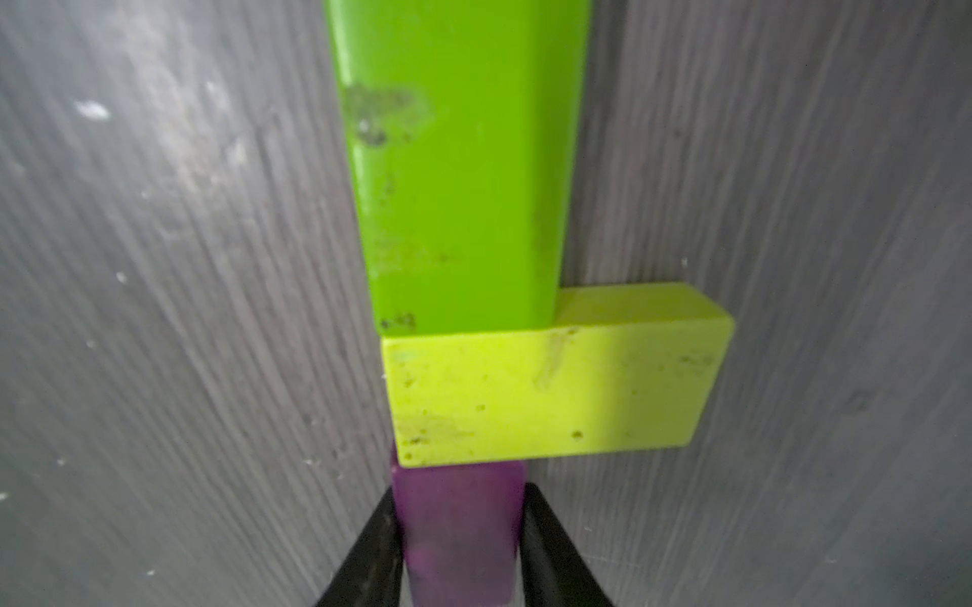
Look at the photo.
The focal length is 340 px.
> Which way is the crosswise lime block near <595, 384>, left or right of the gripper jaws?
right
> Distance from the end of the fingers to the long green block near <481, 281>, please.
7.0 cm
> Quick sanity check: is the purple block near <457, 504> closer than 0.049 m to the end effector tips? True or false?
true
